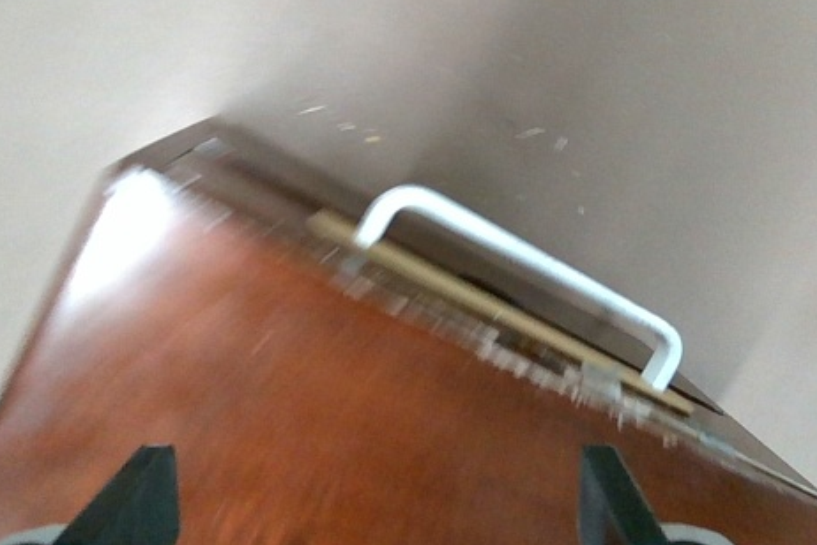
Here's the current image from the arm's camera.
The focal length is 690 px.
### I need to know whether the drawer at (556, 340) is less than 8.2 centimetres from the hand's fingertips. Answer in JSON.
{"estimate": false}

